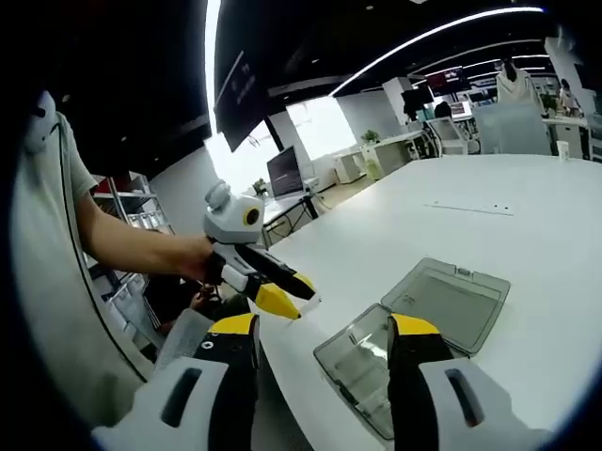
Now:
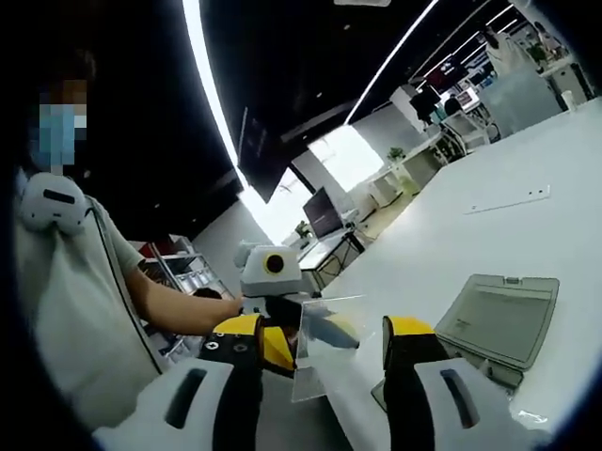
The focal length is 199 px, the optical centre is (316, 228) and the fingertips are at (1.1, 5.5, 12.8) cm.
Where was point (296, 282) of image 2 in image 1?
[258, 234]
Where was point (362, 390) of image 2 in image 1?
[304, 347]
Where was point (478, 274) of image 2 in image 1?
[430, 258]
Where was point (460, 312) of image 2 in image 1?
[408, 289]
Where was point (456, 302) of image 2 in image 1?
[405, 279]
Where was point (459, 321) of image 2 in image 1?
[406, 297]
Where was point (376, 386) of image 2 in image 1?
[320, 346]
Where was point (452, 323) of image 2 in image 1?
[400, 298]
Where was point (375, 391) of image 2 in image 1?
[318, 351]
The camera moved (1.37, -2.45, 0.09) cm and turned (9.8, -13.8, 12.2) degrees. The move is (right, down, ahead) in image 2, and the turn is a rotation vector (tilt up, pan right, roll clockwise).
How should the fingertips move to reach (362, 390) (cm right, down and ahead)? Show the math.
Same point in image 1: (304, 347)
Lens distortion: too large to triangulate
Depth ~ 24.1 cm
Right of the camera ~ 7.6 cm
Down from the camera ~ 26.8 cm
Offset = (right, down, depth) - fingertips = (7.6, 26.8, 24.1) - (1.1, 5.5, 12.8) = (6.5, 21.3, 11.3) cm
Between the fingers? no
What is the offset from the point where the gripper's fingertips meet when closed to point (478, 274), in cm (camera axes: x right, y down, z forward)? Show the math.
Same point in image 1: (430, 258)
Lens distortion: too large to triangulate
Depth ~ 22.8 cm
Right of the camera ~ 25.2 cm
Down from the camera ~ 7.2 cm
Offset = (right, down, depth) - fingertips = (25.2, 7.2, 22.8) - (1.1, 5.5, 12.8) = (24.1, 1.7, 10.0) cm
Between the fingers? no
